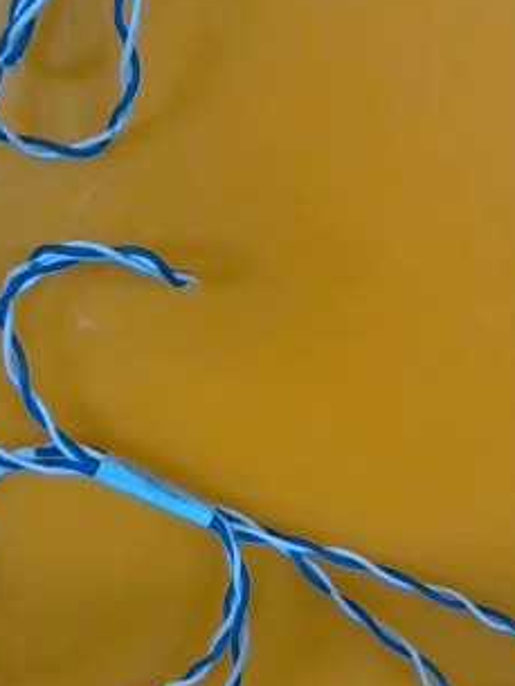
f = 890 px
Pick the nearer of pixel x=187, y=682 and pixel x=331, y=7. pixel x=331, y=7
Depth estimate for pixel x=414, y=419, please. Round it. 6 inches
Pixel x=392, y=304 from pixel x=138, y=169, distance? Round it. 2 inches
Depth reading at pixel x=138, y=169? Round it. 5 inches
Tell me the distance between the camera and pixel x=502, y=79. Round it. 5 inches
